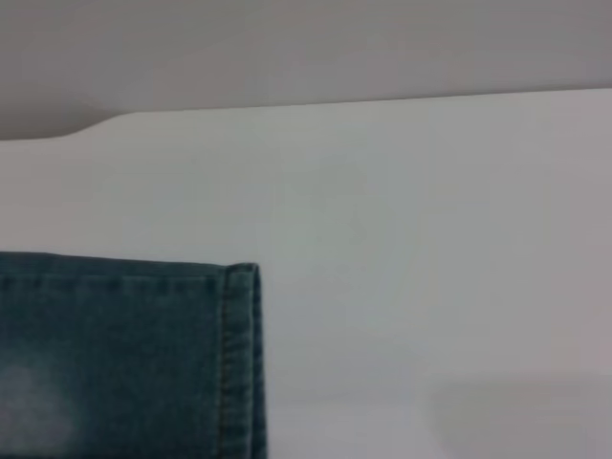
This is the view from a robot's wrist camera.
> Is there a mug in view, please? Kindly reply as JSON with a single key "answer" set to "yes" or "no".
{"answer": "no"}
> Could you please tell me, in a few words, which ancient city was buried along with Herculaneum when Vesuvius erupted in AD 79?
The city of Pompeii
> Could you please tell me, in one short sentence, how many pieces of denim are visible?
There is one piece of denim visible.
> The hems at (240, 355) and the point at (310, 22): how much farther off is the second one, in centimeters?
8.0
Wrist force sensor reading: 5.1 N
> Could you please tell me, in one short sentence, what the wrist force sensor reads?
The wrist force sensor reads 5.1 N.
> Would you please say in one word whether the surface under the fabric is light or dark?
Light
